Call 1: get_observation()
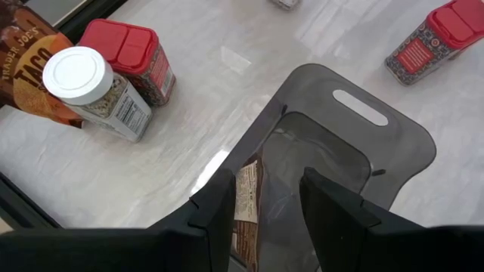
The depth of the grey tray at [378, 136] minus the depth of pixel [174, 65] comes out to -6.5 centimetres.
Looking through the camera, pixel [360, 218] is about 6.2 centimetres away.
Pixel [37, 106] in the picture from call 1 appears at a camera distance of 22.7 centimetres.
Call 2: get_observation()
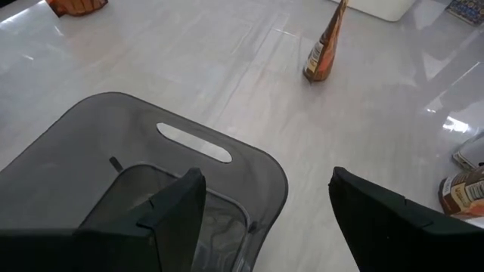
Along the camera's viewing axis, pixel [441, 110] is 31.1 centimetres out.
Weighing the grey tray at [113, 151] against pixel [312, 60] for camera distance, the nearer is the grey tray at [113, 151].
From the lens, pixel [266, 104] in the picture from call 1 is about 29.8 centimetres away.
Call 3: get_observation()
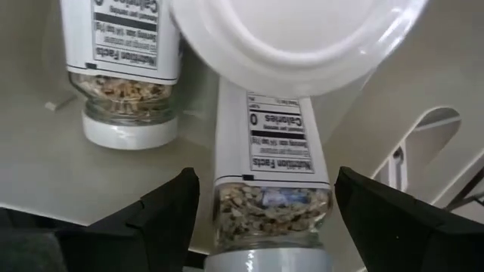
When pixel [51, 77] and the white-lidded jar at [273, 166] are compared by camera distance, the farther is pixel [51, 77].
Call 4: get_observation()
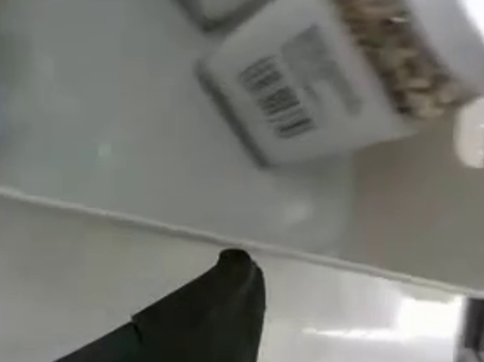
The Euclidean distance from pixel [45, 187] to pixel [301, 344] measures 10.0 centimetres.
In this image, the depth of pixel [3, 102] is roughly 16.3 centimetres.
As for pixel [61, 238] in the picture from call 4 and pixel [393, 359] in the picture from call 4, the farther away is pixel [393, 359] in the picture from call 4.
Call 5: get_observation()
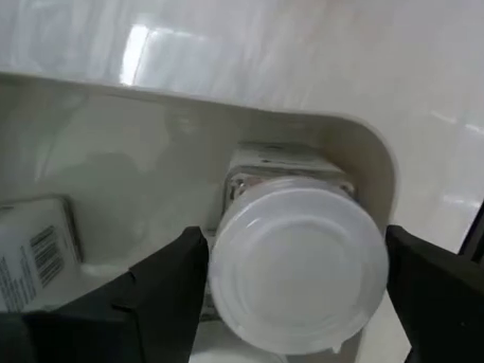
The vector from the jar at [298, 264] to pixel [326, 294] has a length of 1.1 centimetres.
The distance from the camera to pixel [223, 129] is 18.9 centimetres.
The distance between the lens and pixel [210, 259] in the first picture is 6.1 centimetres.
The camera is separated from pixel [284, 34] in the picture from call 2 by 35.3 centimetres.
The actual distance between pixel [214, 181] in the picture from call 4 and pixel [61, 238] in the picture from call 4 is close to 5.0 centimetres.
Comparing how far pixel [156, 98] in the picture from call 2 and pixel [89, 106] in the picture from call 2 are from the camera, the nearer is pixel [89, 106] in the picture from call 2.
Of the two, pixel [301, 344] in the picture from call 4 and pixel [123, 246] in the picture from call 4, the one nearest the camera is pixel [123, 246] in the picture from call 4.
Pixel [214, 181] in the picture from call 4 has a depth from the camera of 19.2 centimetres.
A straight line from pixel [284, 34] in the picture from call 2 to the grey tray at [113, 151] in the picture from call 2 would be 28.0 centimetres long.
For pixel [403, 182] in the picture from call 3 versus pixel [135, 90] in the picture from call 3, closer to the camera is pixel [135, 90] in the picture from call 3.
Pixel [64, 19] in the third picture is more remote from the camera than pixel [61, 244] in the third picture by 4.5 centimetres.
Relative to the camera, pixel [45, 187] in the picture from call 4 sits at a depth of 16.7 centimetres.
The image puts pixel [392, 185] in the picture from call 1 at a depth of 24.4 centimetres.
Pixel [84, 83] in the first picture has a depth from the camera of 18.2 centimetres.
